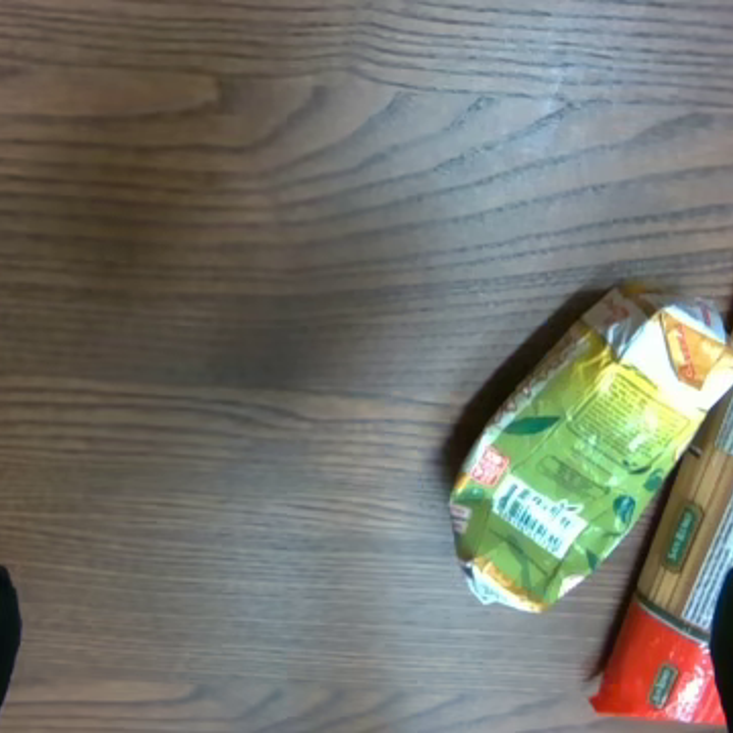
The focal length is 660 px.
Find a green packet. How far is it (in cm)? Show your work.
Location: (585, 438)
Edges: (470, 585), (702, 301)
Size in the image = sqrt((702 - 470)^2 + (585 - 301)^2) = 367 px
Real size: about 14.1 cm
Depth = focal length * real size / size in the image = 660 * 14.1 / 367 = 25.4 cm
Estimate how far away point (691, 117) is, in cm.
24.9
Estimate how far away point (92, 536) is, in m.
0.31
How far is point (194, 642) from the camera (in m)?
0.33
